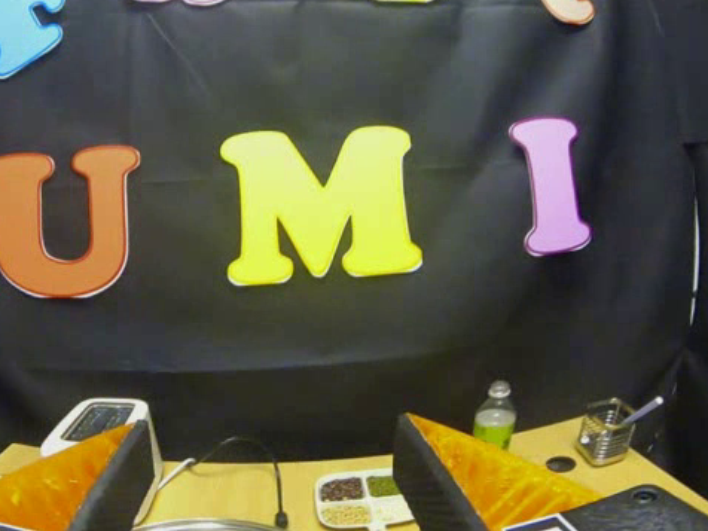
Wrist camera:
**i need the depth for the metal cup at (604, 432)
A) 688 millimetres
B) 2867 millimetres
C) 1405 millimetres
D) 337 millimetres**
A

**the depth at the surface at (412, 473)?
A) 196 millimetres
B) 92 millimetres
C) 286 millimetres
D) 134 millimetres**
D

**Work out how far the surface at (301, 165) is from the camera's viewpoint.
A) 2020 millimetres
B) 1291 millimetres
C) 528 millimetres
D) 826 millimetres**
D

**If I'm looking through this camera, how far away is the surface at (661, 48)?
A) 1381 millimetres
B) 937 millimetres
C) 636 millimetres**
B

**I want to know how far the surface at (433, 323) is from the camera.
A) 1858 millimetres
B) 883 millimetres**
B

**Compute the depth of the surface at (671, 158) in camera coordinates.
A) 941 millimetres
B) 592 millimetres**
A

